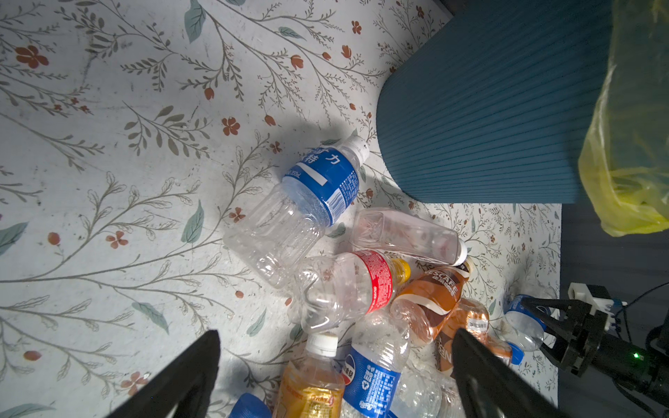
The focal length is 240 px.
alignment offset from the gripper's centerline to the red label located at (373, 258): 42 millimeters to the right / 65 millimeters down.
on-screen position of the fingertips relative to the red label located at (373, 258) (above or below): Below.
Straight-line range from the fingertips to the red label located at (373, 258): 156 millimeters.
